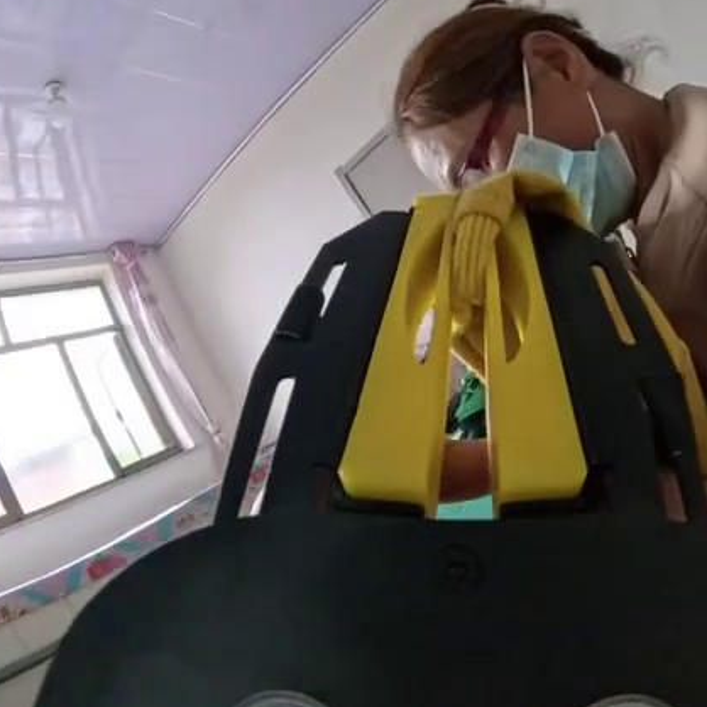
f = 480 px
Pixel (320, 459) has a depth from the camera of 0.08 metres.
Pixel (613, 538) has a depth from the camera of 0.05 metres.
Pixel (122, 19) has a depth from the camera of 2.20 metres.
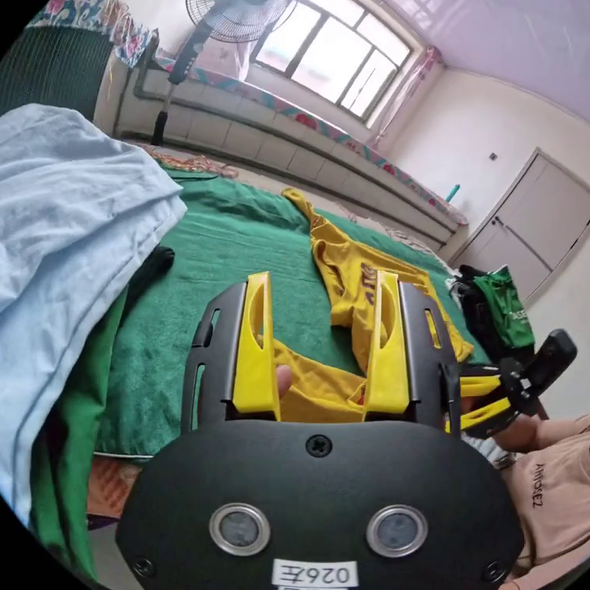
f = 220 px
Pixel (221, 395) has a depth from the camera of 0.07 metres.
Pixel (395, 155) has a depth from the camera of 3.12 metres.
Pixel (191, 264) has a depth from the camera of 0.39 metres.
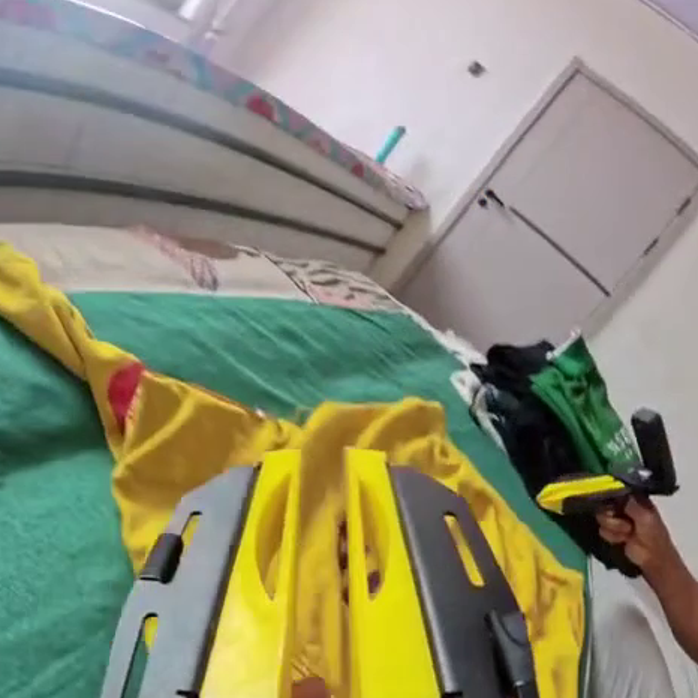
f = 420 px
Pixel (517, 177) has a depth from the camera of 2.53 metres.
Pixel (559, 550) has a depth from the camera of 0.66 metres.
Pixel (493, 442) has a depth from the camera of 0.89 metres.
